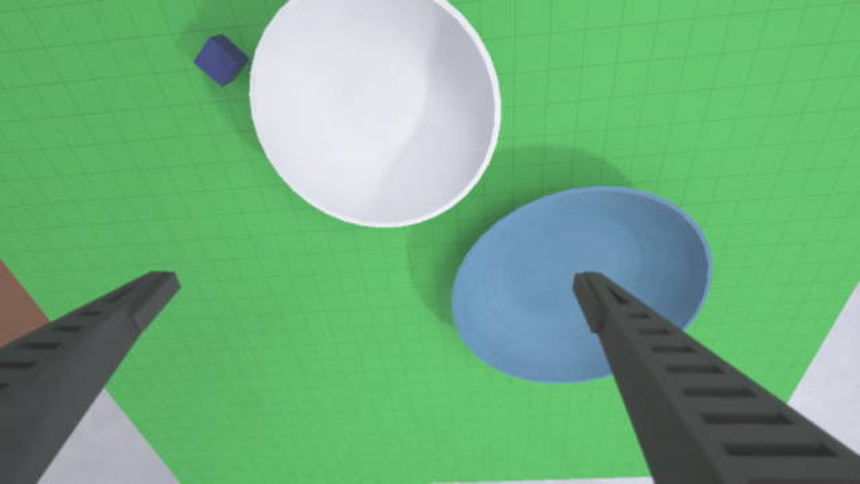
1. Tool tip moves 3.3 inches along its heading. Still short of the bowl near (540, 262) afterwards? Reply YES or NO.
YES.
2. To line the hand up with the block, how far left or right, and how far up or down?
Translate 4.1 inches to the left and 1.3 inches up.
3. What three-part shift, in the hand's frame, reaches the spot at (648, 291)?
7.3 inches to the right, 5.3 inches down and 6.6 inches forward.
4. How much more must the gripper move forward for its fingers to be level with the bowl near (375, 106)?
Around 6.9 inches to go.
